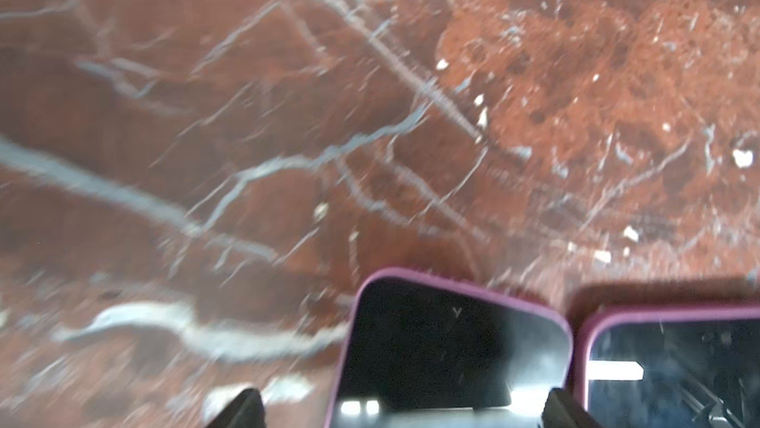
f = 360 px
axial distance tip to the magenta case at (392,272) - 1.3 inches
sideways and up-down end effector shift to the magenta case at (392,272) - left: 0.1 inches, then up: 0.7 inches
